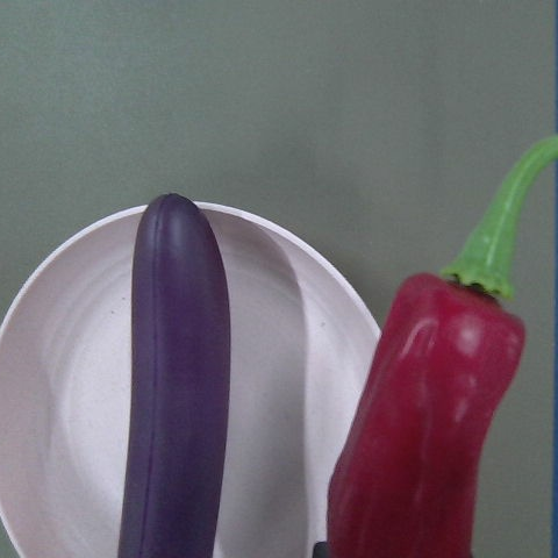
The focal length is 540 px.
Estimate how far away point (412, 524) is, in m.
0.120
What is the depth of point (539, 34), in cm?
23.5
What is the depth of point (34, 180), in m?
0.286
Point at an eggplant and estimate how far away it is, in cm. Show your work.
Position in the image: (179, 279)
Edge pixels: (131, 375), (229, 380)
Span in the image = √((229 − 131)² + (380 − 375)²) = 98 px
True span ≈ 3.8 cm
Depth = focal length × true span / span in the image = 540 × 3.8 / 98 = 20.9 cm
